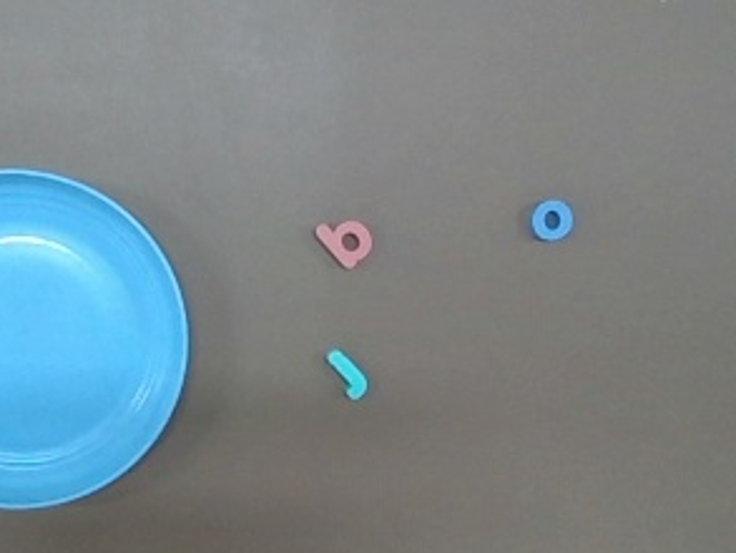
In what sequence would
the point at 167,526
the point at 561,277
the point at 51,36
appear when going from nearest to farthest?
the point at 51,36, the point at 167,526, the point at 561,277

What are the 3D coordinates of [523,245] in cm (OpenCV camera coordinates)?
(9.3, -1.9, 62.1)

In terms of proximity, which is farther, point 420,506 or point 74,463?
point 420,506

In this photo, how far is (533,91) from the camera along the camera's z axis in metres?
0.613

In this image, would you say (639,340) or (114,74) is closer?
(114,74)

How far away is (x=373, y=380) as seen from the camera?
0.608 m

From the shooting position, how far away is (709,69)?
0.635m

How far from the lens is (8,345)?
555 millimetres

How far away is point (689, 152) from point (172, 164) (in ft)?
1.046

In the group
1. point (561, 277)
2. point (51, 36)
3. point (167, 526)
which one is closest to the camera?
point (51, 36)

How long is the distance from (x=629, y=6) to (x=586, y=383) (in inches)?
9.12

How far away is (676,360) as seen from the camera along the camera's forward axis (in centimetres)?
64.9

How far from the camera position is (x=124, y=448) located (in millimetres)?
559

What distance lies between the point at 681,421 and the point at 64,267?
0.401m

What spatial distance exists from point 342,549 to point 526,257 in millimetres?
215

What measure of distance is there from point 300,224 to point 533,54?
0.174 meters

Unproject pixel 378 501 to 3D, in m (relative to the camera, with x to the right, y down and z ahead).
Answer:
(0.005, 0.141, 0.616)

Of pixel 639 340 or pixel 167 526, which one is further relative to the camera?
pixel 639 340

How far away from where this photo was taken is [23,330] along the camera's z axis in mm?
556

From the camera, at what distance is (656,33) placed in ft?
2.054

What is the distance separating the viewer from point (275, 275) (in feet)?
1.935

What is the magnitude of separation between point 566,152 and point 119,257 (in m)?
0.279

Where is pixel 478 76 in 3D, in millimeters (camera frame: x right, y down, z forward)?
(64, -120, 605)
